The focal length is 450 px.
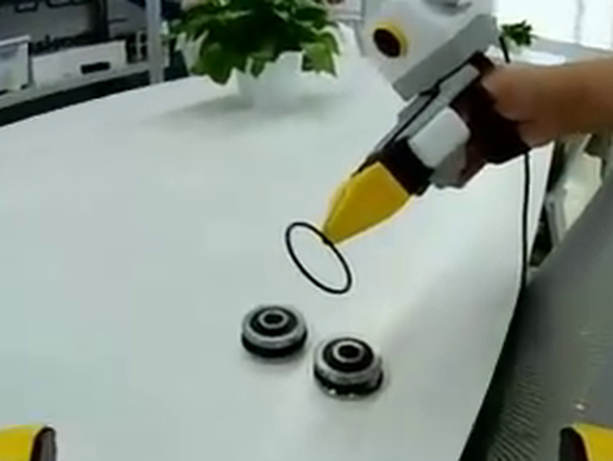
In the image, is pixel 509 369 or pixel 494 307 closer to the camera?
pixel 509 369

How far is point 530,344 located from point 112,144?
2.394ft

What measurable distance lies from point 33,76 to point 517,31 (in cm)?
415.2

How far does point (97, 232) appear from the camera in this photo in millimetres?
453

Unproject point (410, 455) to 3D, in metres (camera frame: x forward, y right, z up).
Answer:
(0.220, 0.055, -0.122)

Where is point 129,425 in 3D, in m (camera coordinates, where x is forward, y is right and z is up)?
(0.236, -0.105, -0.114)

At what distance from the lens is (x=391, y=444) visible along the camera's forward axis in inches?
8.95

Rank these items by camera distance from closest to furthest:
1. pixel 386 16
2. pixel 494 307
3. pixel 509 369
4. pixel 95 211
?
pixel 386 16 → pixel 509 369 → pixel 494 307 → pixel 95 211

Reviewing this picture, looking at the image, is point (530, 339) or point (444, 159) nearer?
point (444, 159)

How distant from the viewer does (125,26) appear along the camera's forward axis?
8.710 ft

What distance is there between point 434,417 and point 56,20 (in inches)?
120.57

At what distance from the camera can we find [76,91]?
7.971ft

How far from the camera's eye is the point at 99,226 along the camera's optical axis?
0.464 m

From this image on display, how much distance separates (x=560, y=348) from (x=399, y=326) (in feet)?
0.384

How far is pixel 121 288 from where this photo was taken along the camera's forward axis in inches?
14.19

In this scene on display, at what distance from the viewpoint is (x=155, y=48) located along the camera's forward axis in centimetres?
248.7

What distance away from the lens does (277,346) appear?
0.924 ft

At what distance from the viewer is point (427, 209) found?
500 millimetres

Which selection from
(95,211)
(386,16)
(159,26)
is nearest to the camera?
(386,16)

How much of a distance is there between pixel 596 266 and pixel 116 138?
78.7cm

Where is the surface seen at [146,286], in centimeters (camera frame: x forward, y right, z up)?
(36.5, -13.5, -4.7)

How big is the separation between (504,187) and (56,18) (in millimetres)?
2885

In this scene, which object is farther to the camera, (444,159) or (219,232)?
(219,232)
